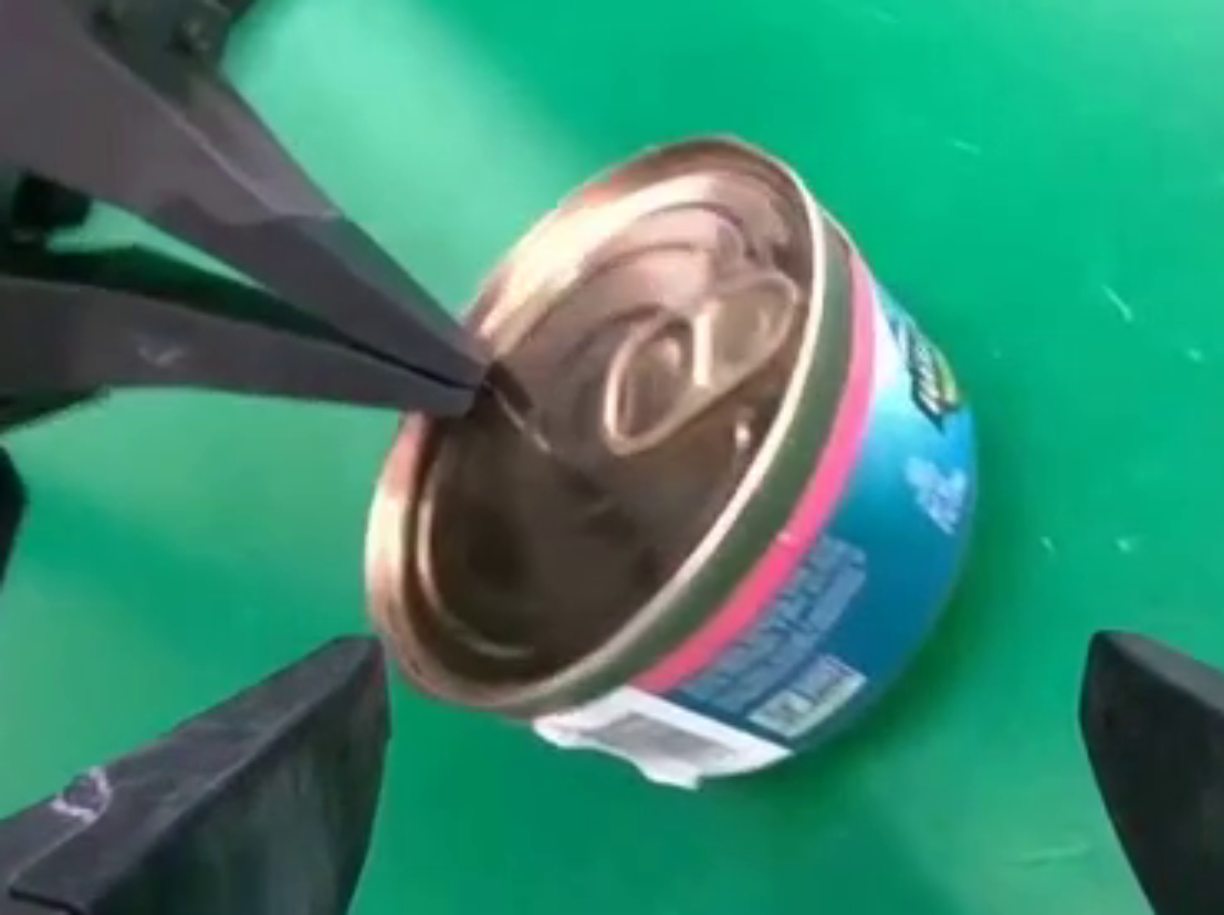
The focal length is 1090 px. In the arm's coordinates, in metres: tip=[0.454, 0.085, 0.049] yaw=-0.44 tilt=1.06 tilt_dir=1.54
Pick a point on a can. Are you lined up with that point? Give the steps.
Can: at (668, 535)
Spot straight below the gripper: (958, 811)
Error right in the image: about -0.014 m
Error up in the image: about 0.024 m
Image right, in the arm's axes = (cos(yaw), sin(yaw)) = (cos(-0.44), sin(-0.44)) = (0.905, -0.426)
Image up, in the arm's axes = (-sin(yaw), cos(yaw)) = (0.426, 0.905)
Move = error right * image right + error up * image up = -0.014 * (0.905, -0.426) + 0.024 * (0.426, 0.905) = (-0.002, 0.028) m
Goal = tip + move = (0.454, 0.085) + (-0.002, 0.028) = (0.452, 0.113) m
Length of the move = sqrt((-0.002)^2 + 0.028^2) = 0.028 m
Lined up (within 0.02 m)? 0.028 >= 0.02, so no
